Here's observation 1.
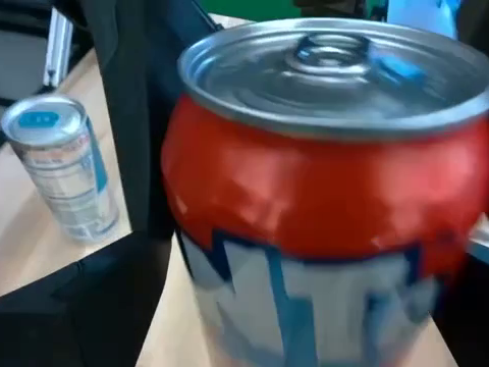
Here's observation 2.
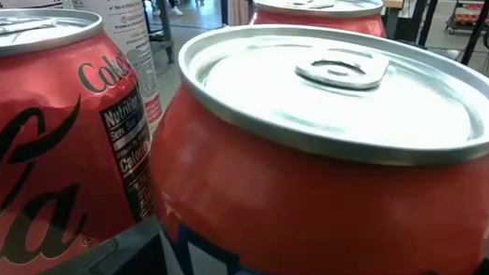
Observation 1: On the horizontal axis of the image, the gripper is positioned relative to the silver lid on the right.
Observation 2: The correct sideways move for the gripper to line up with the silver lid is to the right.
